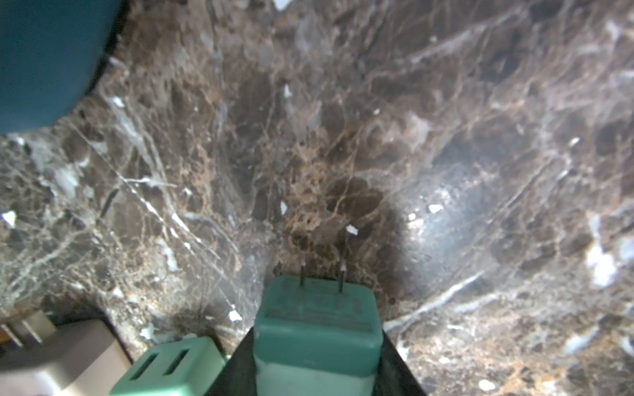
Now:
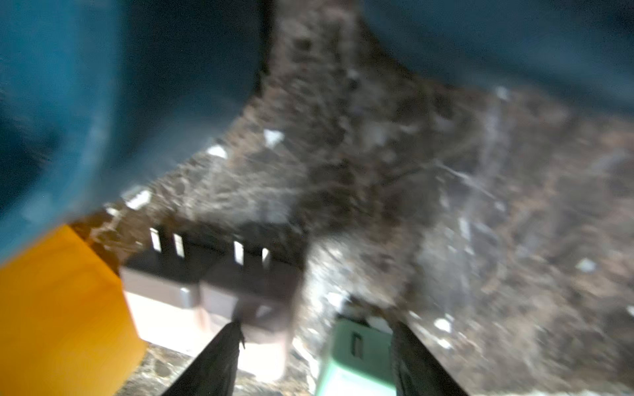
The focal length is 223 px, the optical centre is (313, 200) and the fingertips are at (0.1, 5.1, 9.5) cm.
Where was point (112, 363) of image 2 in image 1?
out of view
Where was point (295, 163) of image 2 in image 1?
[38, 230]
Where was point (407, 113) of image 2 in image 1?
[74, 151]
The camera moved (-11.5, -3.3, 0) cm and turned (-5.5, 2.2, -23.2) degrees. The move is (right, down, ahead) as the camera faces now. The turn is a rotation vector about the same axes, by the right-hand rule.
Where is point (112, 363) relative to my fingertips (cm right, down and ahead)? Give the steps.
Match in image 1: out of view, so can't triangulate
Estimated depth ≈ 11.6 cm
Right of the camera ≈ -10.5 cm
Down from the camera ≈ 7.9 cm
Offset = (right, down, depth) − fingertips = (-10.5, 7.9, 11.6) − (0.1, 5.1, 9.5) = (-10.6, 2.8, 2.1) cm
Between the fingers? no
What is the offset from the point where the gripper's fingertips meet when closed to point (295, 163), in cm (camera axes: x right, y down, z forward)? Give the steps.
Match in image 1: (38, 230)
Lens distortion: small
Corrected for the turn = (38, 230) rotated by (5.5, -2.2, 23.2) degrees = (26, 90)
Disparity in x = 26 − 295 = -269 px
Pixels from centre = 26 − 313 = -287 px
Depth = (focal length × move right − pixels from centre × move ahead) / disparity = (223 × (-11.5) − (-287) × 0) / (-269) = (-2564.5 − 0) / (-269) = -2564.5 / (-269) = 9.5 cm
Right of the camera = (x − centre x) × depth / focal length = (295 − 313) × 9.5 / 223 = -0.8 cm
Down from the camera = (y − centre y) × depth / focal length = (163 − 200) × 9.5 / 223 = -1.6 cm
Offset = (right, down, depth) − fingertips = (-0.8, -1.6, 9.5) − (0.1, 5.1, 9.5) = (-0.9, -6.7, 0.0) cm
Between the fingers? no
